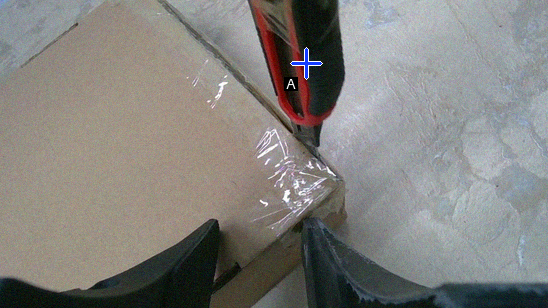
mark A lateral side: right
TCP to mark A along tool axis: 0.6 cm
